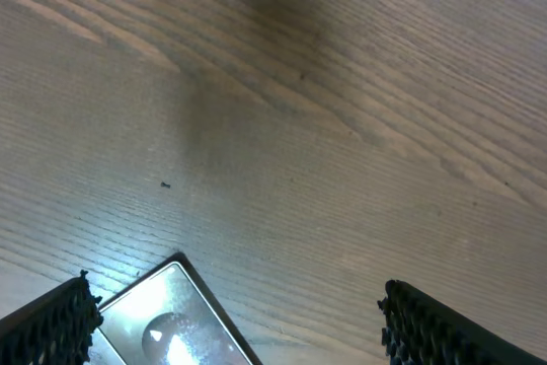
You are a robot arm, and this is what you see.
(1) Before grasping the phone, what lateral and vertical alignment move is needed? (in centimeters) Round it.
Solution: Slide 6 cm left and 15 cm down.
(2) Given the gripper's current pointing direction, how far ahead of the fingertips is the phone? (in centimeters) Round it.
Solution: That'd be 11 cm.
